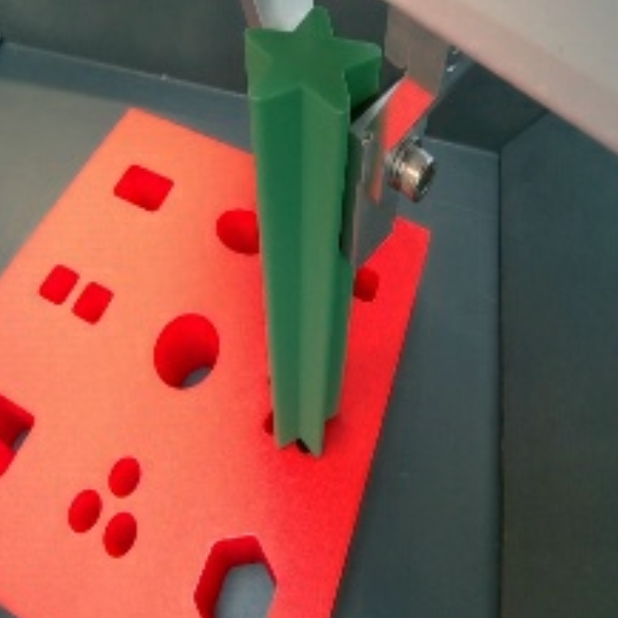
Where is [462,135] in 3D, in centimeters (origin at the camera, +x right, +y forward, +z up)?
(13.3, 38.0, 11.3)

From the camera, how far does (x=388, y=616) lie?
238 mm

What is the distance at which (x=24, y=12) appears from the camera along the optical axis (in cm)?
41.6

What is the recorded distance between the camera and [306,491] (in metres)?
0.215

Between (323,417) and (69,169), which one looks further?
(69,169)

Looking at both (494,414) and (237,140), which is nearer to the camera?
(494,414)

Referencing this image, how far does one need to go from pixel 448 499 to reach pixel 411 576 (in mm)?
40

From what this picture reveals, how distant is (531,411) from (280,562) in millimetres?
163

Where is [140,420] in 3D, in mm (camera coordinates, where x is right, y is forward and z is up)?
(-85, 227, -42)

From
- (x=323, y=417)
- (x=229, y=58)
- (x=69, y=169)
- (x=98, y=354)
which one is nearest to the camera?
(x=323, y=417)

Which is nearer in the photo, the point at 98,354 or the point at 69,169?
the point at 98,354

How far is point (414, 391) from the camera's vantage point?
29.1 cm

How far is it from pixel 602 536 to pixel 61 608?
0.247 m

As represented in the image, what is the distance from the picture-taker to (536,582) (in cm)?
22.6

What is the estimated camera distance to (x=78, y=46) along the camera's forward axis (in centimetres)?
42.1

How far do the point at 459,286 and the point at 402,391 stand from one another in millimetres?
80

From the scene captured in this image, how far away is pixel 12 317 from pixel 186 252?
100mm

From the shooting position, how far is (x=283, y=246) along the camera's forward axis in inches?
5.64

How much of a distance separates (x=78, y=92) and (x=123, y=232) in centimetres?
19.8

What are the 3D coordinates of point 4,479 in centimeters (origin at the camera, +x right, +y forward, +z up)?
(-14.6, 21.4, -6.2)

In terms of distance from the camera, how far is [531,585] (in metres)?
0.227

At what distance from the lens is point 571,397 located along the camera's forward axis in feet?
0.816

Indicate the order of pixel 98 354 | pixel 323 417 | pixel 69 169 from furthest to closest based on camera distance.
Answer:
pixel 69 169 → pixel 98 354 → pixel 323 417
